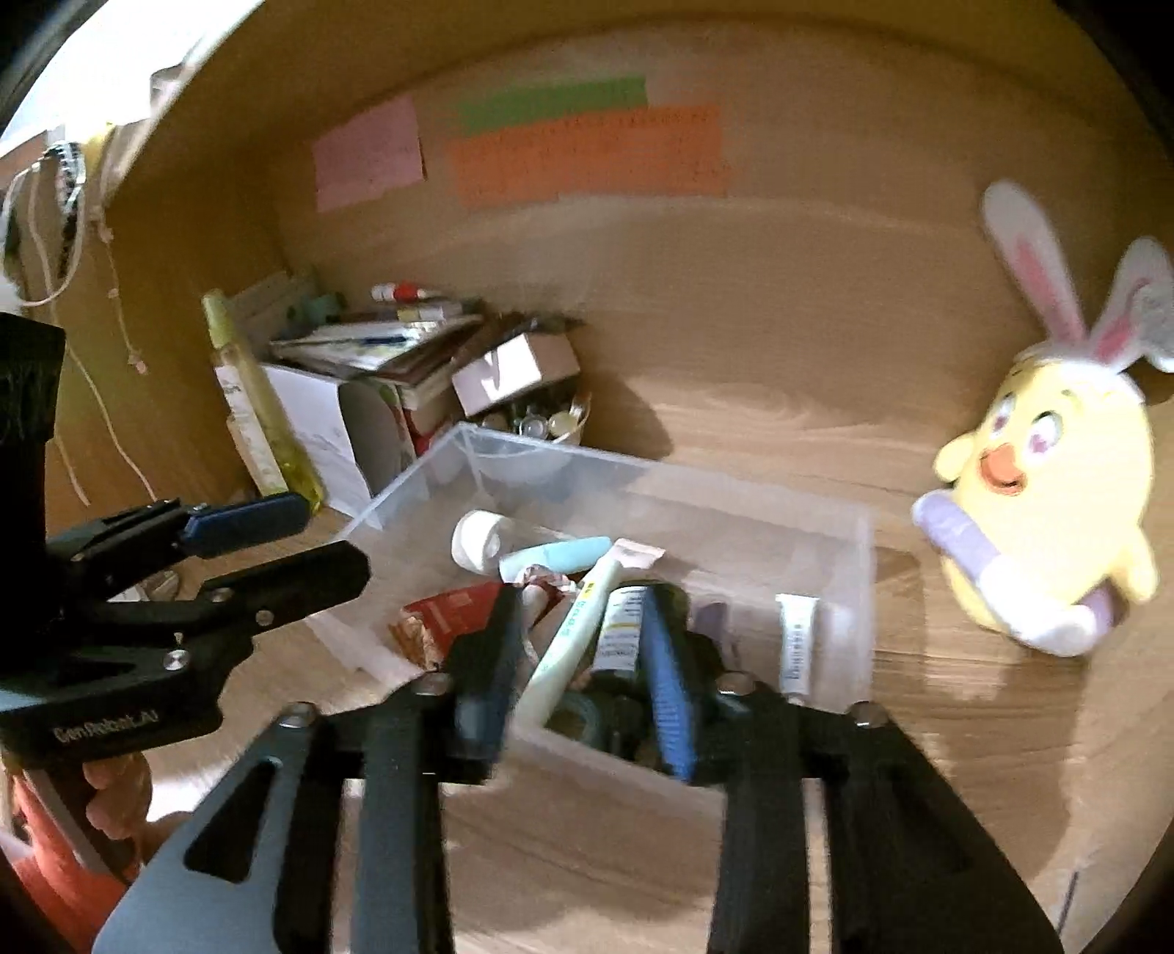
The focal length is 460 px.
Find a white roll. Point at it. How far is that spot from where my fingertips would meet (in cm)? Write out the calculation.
Where the fingertips would meet: pixel (582, 613), depth ≈ 12.9 cm
White roll: pixel (478, 540), depth ≈ 26.6 cm
Forward = object depth − fingertip depth = 26.6 − 12.9 = 13.7 cm
Right of the fingertips ≈ -6.1 cm
Down from the fingertips ≈ -0.5 cm
Total distance = √(forward² + right² + down²) = √(13.7² + (-6.1)² + (-0.5)²) = 15.0 cm
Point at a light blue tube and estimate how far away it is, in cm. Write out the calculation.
Position in the image: (566, 555)
Opposite edges: (499, 567), (606, 552)
Span in the image = √((606 − 499)² + (567 − 552)²) = 108 px
Physical span ≈ 6.6 cm
Depth = focal length × physical span / span in the image = 460 × 6.6 / 108 = 28.1 cm
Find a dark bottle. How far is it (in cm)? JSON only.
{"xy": [624, 632], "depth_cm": 19.5}
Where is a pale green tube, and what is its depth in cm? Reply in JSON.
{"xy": [569, 646], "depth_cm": 20.9}
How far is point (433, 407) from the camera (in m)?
0.329
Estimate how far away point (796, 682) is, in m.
0.192
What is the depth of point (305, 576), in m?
0.113
